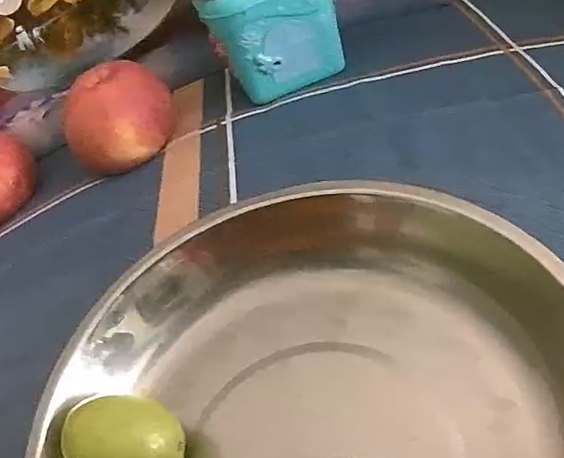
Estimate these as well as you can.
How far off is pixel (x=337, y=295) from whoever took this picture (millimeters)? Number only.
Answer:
211
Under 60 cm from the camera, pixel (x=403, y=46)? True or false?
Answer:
true
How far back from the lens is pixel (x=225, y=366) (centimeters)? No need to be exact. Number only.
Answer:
21
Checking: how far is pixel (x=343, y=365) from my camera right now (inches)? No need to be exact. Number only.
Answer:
8
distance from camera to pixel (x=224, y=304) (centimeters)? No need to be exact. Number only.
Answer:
22
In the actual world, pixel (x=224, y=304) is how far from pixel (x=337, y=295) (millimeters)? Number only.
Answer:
52
